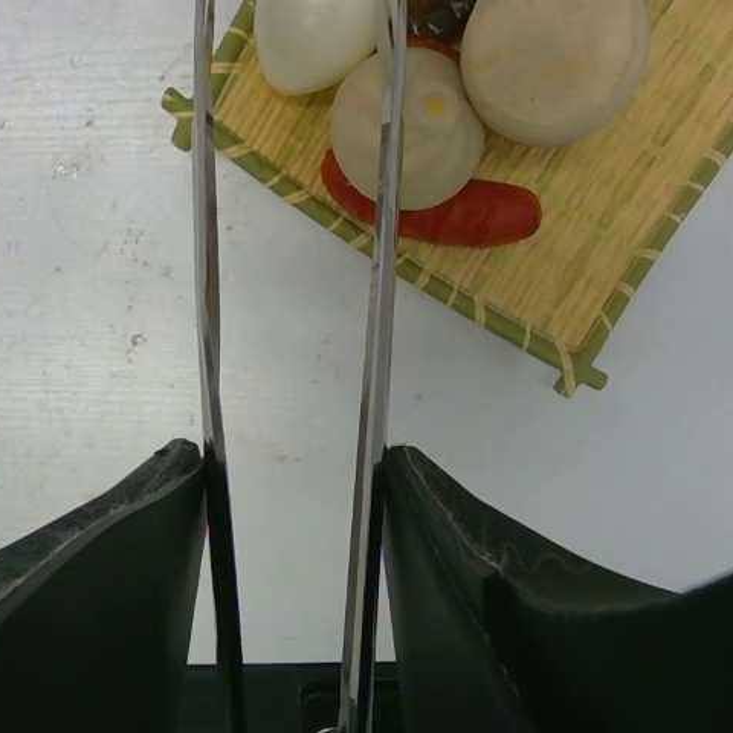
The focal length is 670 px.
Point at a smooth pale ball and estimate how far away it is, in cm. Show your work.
Pixel: (553, 52)
Opposite edges: (461, 72), (643, 72)
Size in pixels = 643 - 461 = 182 px
True size ≈ 5.7 cm
Depth = focal length × true size / size in pixels = 670 × 5.7 / 182 = 21.0 cm
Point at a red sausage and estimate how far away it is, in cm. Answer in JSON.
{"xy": [490, 217], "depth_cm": 26.9}
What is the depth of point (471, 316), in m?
0.30
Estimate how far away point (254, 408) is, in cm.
31.8
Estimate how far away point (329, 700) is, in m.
0.36
